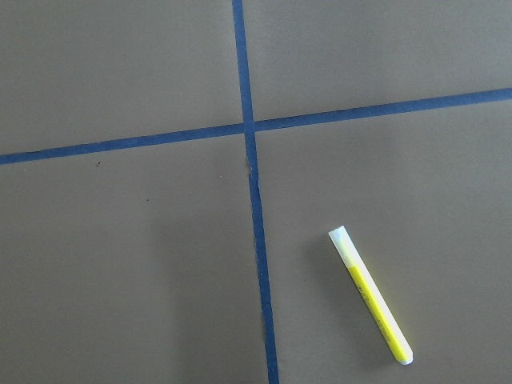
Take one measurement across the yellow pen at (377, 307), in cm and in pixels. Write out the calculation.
Actual size: about 13.7 cm
Edge pixels: (336, 229), (408, 364)
Size in pixels = sqrt((408 - 336)^2 + (364 - 229)^2) = 153 px
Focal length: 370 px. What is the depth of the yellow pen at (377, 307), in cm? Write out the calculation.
Distance = focal length * actual size / size in pixels = 370 * 13.7 / 153 = 33.1 cm
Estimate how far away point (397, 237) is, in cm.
34.2
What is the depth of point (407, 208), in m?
0.342
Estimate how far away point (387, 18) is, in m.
0.350
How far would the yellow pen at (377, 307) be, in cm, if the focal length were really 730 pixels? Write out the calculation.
Distance = focal length * actual size / size in pixels = 730 * 13.7 / 153 = 65.4 cm
